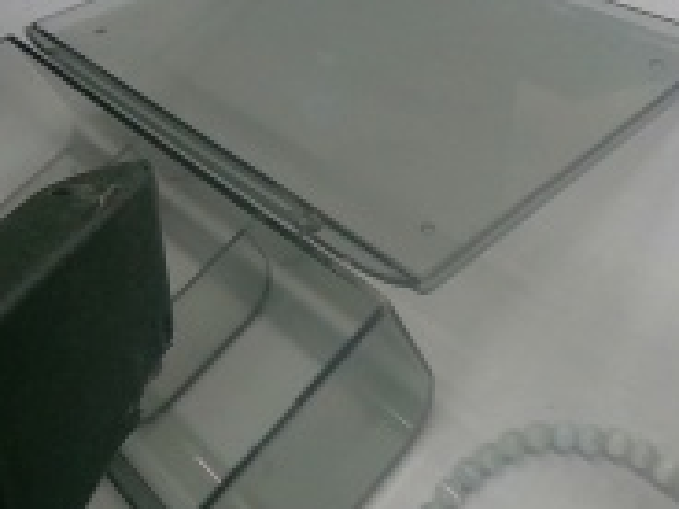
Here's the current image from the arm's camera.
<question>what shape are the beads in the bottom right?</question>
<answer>small and round</answer>
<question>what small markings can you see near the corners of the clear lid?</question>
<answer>there are small round dots or bumps near its corners.</answer>
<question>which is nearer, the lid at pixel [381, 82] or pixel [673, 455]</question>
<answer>Pixel [673, 455].</answer>
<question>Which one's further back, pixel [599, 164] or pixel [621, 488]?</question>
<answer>Pixel [599, 164].</answer>
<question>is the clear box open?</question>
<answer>yes, its lid is flipped open.</answer>
